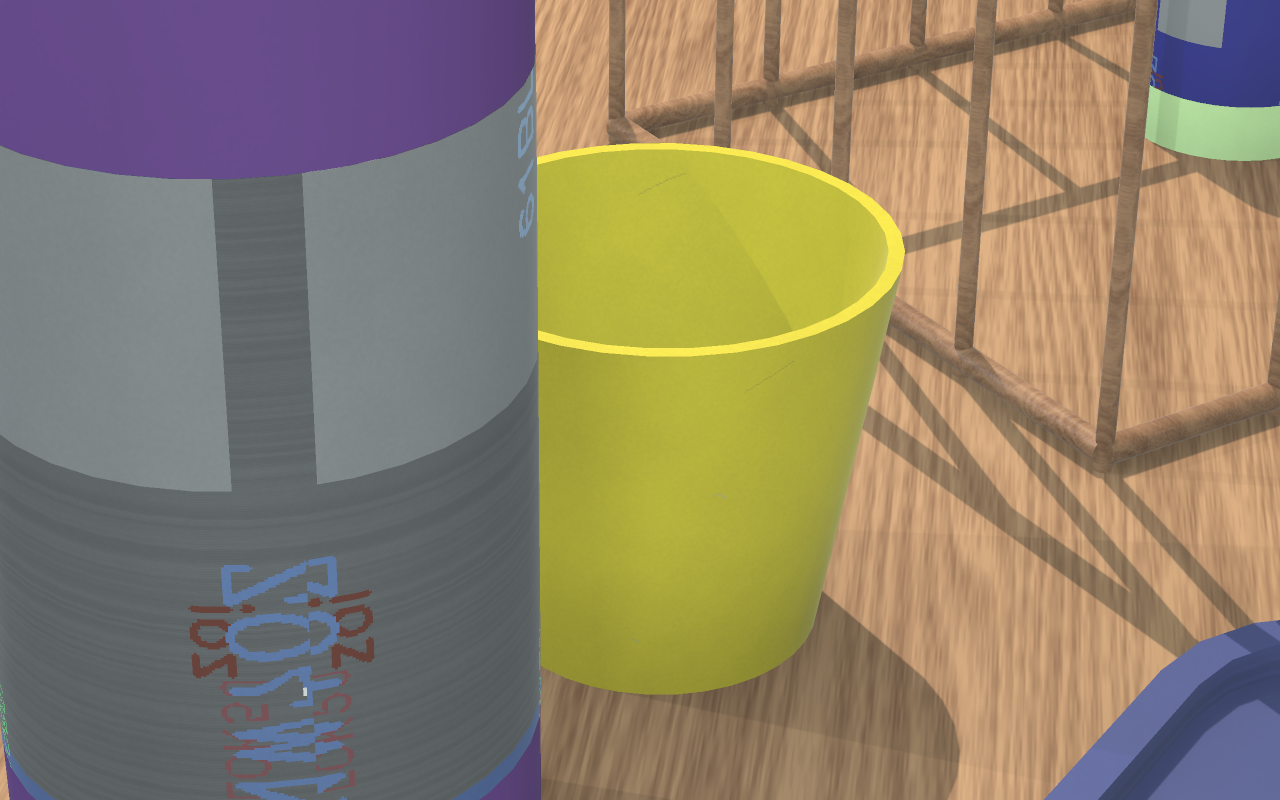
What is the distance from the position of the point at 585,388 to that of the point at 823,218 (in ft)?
0.263

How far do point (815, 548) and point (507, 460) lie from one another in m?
0.127

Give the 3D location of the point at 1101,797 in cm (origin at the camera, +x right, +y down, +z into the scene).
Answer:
(8.0, 6.9, 53.4)

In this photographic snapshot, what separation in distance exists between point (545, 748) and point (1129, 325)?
215 millimetres

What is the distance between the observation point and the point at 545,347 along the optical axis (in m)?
0.532

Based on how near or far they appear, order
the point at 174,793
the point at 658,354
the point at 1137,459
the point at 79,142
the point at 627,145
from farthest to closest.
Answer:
1. the point at 1137,459
2. the point at 627,145
3. the point at 658,354
4. the point at 174,793
5. the point at 79,142

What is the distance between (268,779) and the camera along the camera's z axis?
0.458 metres

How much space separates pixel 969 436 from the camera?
26.18 inches

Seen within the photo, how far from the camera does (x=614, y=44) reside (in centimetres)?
78.5

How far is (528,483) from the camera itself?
47.2 cm

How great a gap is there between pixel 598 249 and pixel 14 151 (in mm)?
205

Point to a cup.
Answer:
[699, 439]

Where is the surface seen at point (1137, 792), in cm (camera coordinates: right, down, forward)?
(8.9, 7.0, 54.7)

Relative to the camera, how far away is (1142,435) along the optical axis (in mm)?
653

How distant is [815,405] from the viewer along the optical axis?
547 millimetres

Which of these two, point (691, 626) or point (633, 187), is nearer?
point (691, 626)

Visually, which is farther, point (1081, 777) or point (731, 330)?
point (731, 330)

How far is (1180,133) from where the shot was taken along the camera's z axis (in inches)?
31.27
